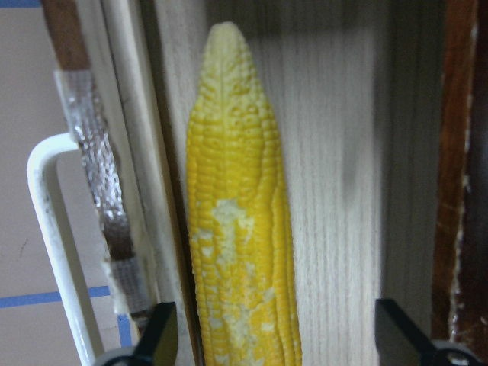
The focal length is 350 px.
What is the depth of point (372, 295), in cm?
22.1
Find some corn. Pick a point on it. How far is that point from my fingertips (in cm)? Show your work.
Where the fingertips would meet: at (273, 311), depth ~ 16.0 cm
Corn: at (241, 247), depth ~ 14.4 cm
Ahead = object depth - fingertip depth = 14.4 - 16.0 = -1.6 cm
Right of the fingertips ~ -1.4 cm
Down from the fingertips ~ -3.2 cm
Distance = sqrt(ahead**2 + right**2 + down**2) = sqrt((-1.6)**2 + (-1.4)**2 + (-3.2)**2) = 3.8 cm
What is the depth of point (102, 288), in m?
0.32
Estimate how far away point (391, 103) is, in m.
0.19
